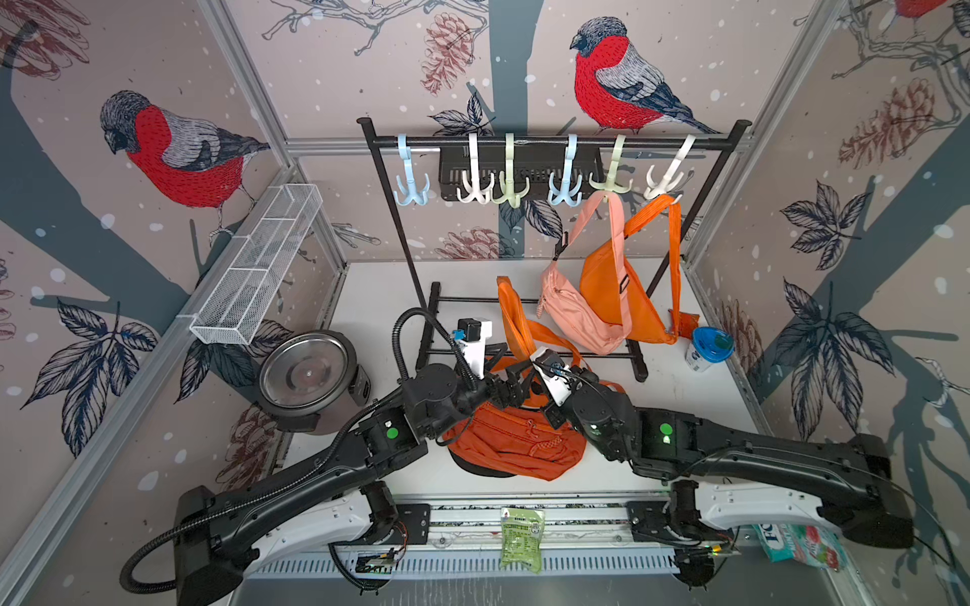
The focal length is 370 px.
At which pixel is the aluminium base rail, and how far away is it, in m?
(585, 535), 0.735 m
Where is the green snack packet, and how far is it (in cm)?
(522, 528), 73.1 cm
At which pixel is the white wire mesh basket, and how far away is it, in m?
(264, 251), 0.825 m
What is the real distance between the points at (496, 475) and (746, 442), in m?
0.507
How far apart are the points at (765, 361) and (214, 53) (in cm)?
142.1
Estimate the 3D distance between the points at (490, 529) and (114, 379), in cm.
68.9
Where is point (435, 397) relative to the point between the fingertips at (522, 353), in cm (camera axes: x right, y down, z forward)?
-12.5, 2.7, -17.5
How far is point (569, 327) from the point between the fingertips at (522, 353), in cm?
32.4
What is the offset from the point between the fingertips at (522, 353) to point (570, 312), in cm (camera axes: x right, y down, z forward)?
14.3, -5.7, 28.7
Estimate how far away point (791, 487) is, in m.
0.448
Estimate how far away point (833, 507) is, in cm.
47.8
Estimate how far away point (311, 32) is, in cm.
78.4
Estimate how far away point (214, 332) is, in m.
0.684
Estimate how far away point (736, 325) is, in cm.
103.3
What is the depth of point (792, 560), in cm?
68.3
